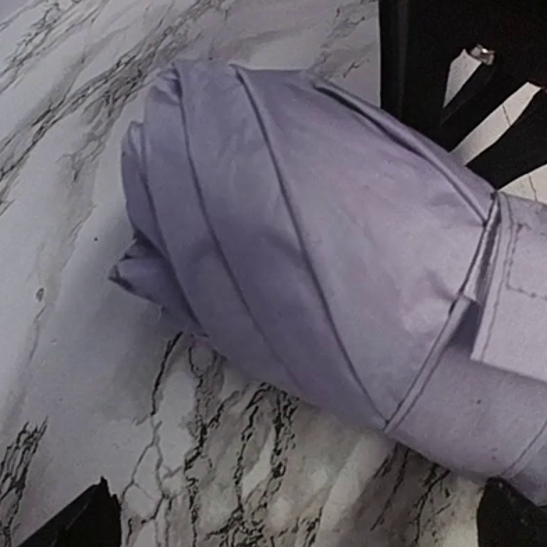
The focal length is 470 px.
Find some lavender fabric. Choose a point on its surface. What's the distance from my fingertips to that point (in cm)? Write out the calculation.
Where the fingertips would meet: at (297, 514), depth ≈ 9.3 cm
Lavender fabric: at (476, 323), depth ≈ 7.9 cm
Forward = object depth - fingertip depth = 7.9 - 9.3 = -1.4 cm
Right of the fingertips ≈ 3.2 cm
Down from the fingertips ≈ -4.4 cm
Straight-line distance = √(forward² + right² + down²) = √((-1.4)² + 3.2² + (-4.4)²) = 5.6 cm
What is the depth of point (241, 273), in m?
0.09
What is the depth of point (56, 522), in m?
0.07
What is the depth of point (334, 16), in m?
0.23
